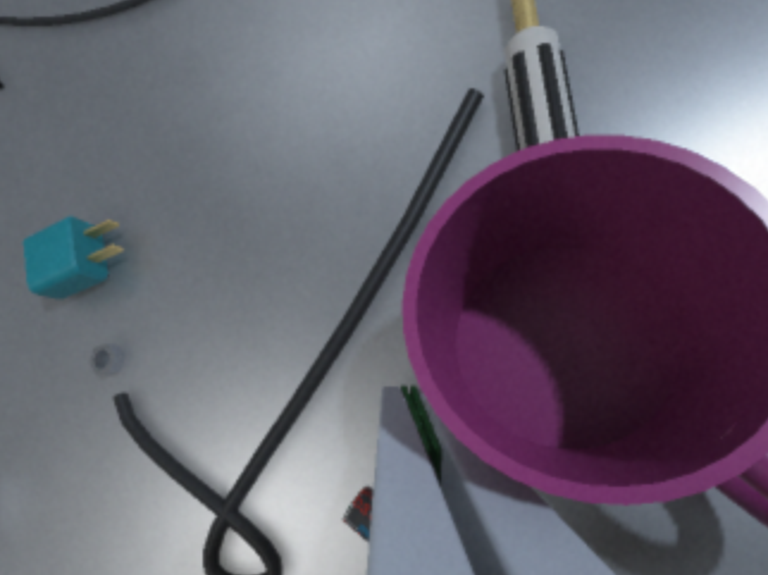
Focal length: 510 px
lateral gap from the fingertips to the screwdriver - right by 4.2 centimetres
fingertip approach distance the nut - 5.8 centimetres
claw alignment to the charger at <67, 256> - left by 14.0 centimetres; up by 3.9 centimetres
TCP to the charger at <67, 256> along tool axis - 6.3 centimetres
